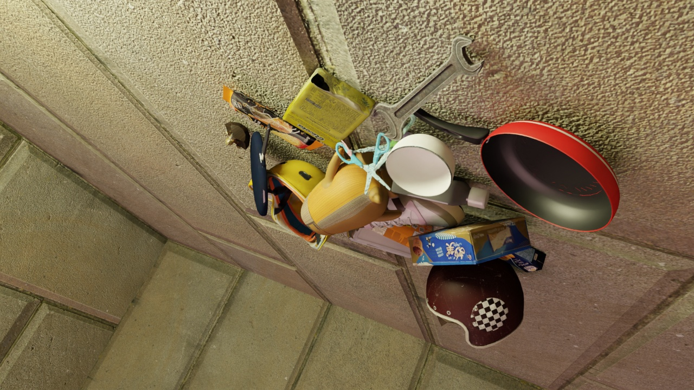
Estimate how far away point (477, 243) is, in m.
1.01
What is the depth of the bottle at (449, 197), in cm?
95.3
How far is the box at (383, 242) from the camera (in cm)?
133.7
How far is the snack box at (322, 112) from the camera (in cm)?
89.6
